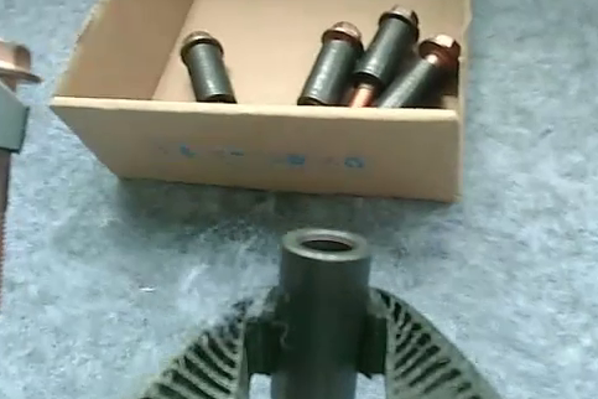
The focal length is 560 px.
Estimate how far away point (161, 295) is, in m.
0.219
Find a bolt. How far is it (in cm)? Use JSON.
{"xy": [201, 51], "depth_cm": 25.9}
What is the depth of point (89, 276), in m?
0.228
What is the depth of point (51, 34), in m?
0.315
